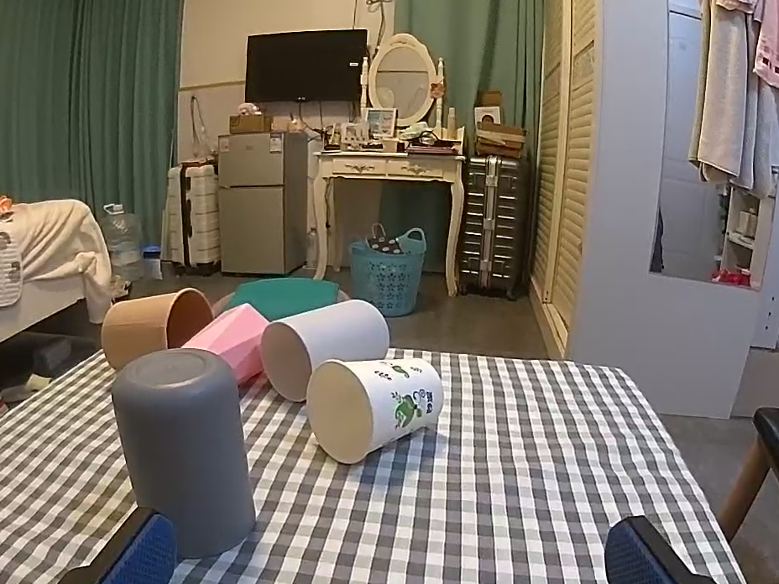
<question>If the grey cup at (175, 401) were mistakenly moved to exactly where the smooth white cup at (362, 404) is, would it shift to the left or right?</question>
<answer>Right.</answer>
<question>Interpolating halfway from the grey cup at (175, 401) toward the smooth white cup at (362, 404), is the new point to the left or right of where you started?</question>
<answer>Right.</answer>
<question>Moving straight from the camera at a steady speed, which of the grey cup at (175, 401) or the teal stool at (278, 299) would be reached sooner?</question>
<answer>The grey cup.</answer>
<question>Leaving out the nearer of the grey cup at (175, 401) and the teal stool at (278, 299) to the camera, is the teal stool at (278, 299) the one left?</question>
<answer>Yes.</answer>
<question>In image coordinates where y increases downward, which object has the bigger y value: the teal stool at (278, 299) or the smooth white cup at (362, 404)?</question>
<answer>The smooth white cup.</answer>
